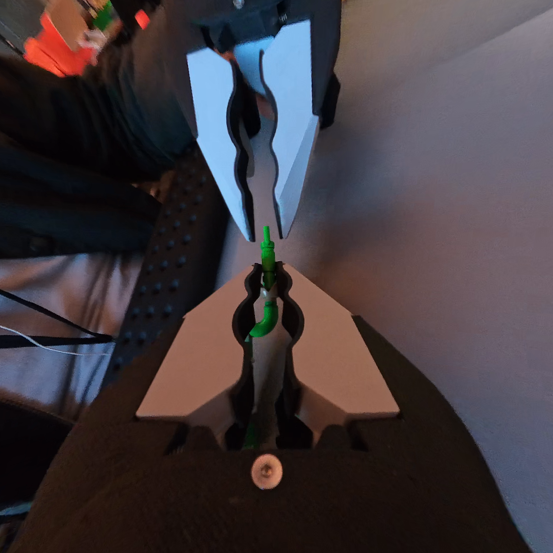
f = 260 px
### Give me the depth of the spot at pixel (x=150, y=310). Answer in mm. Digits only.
218

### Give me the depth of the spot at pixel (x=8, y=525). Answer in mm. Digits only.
208

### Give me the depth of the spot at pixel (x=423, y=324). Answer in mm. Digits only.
124

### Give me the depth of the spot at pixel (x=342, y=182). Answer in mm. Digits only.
188

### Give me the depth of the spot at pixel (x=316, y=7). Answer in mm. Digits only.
131

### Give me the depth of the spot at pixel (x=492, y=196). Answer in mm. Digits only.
132

